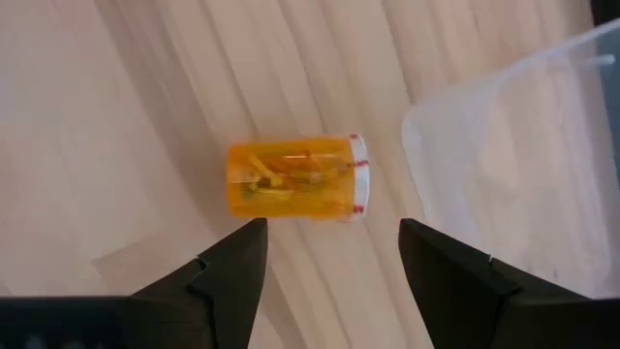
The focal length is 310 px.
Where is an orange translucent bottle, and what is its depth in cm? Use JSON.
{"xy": [295, 178], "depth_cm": 14.9}
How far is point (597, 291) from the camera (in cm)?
23.6
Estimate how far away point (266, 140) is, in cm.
18.1
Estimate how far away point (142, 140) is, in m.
0.17
